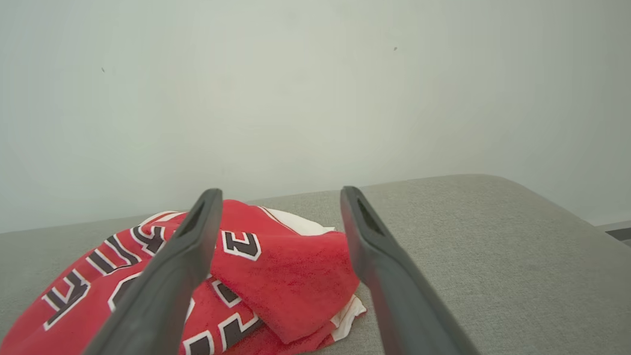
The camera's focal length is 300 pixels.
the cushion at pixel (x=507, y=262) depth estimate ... 29.4 centimetres
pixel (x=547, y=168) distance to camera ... 68.8 centimetres
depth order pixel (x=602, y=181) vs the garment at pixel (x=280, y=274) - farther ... Pixel (x=602, y=181)
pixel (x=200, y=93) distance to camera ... 58.6 centimetres
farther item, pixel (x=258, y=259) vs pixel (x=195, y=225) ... Pixel (x=258, y=259)
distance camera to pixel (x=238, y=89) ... 59.0 centimetres
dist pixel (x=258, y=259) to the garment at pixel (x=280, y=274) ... 1.8 centimetres
